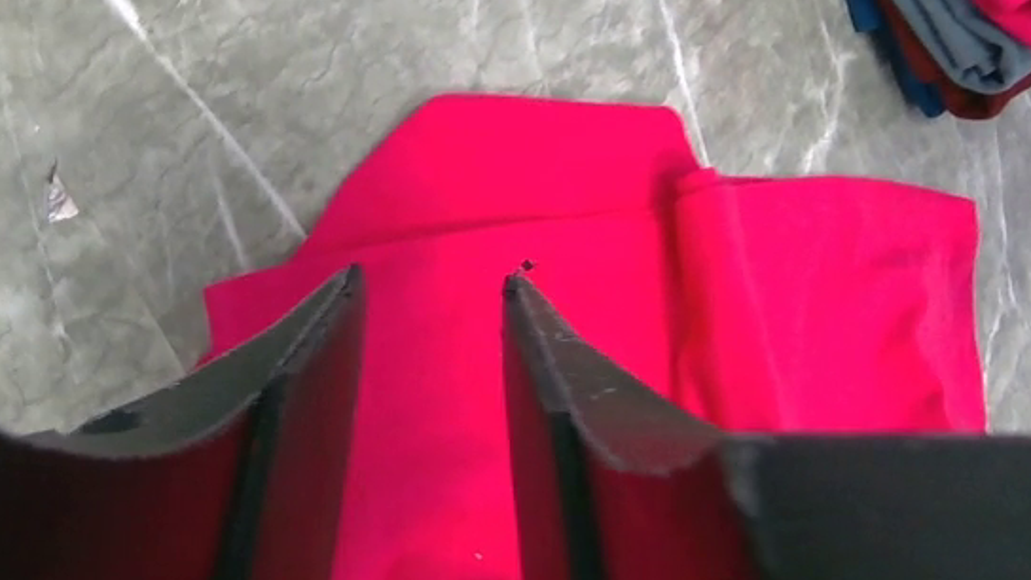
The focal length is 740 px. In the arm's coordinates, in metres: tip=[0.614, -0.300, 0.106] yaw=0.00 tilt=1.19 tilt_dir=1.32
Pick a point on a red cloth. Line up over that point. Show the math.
Red cloth: at (798, 306)
Where the gripper would land: (305, 315)
Gap right in the picture ≈ 0.222 m
Gap up in the picture ≈ 0.015 m
Picture right, in the arm's axes = (cos(yaw), sin(yaw)) = (cos(0.00), sin(0.00)) = (1.000, 0.000)
Picture up, in the arm's axes = (-sin(yaw), cos(yaw)) = (0.000, 1.000)
Move = gap right · picture right + gap up · picture up = 0.222 · (1.000, 0.000) + 0.015 · (0.000, 1.000) = (0.222, 0.015) m
Target = tip + move = (0.614, -0.300) + (0.222, 0.015) = (0.836, -0.285) m
Distance to move = √(0.222² + 0.015²) = 0.223 m
Lined up already (within 0.02 m)? 0.223 ≥ 0.02, so no
